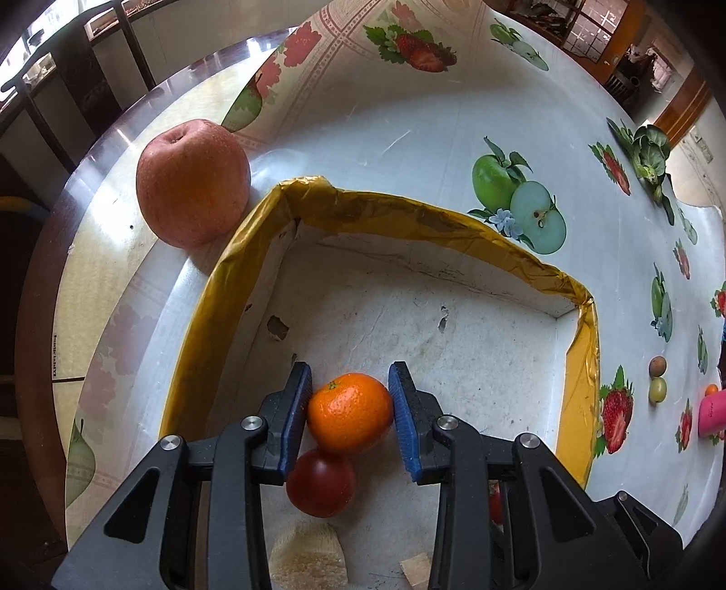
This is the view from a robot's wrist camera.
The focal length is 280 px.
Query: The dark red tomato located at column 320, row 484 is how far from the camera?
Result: 9.1 cm
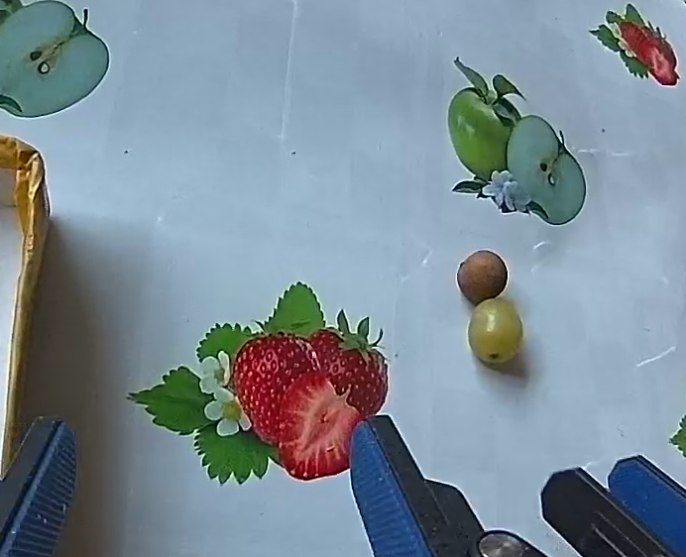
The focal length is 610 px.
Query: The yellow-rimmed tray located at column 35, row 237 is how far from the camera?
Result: 17.3 cm
